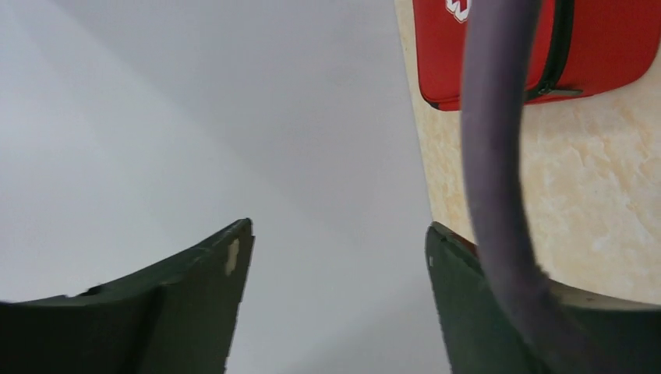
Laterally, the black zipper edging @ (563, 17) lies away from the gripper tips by sixteen centimetres to the right.
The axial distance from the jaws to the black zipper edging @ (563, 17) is sixteen centimetres.
